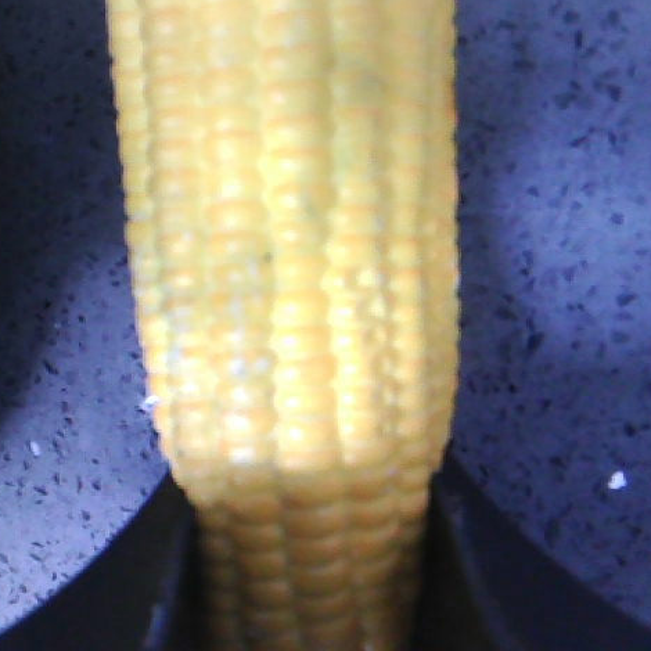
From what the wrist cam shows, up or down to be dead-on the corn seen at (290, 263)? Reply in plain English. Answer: Direction: up.
